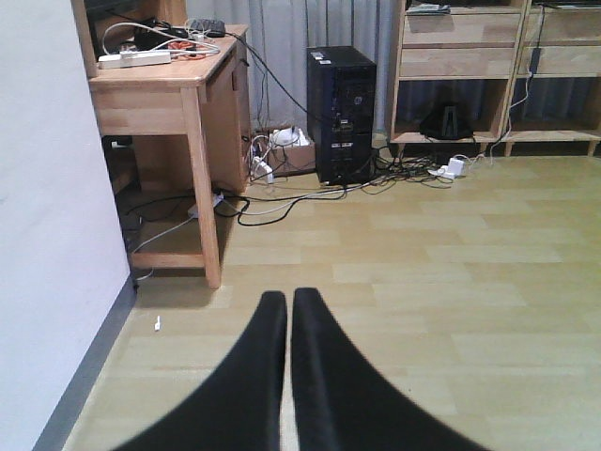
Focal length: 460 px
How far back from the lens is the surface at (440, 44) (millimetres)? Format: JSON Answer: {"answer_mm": 2342}
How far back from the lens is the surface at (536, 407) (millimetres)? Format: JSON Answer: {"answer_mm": 1175}
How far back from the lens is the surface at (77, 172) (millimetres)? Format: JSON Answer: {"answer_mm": 1197}
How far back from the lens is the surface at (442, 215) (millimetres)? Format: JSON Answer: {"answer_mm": 2076}
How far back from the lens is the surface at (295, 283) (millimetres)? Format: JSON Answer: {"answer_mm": 1657}
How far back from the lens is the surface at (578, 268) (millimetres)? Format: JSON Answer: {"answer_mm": 1696}
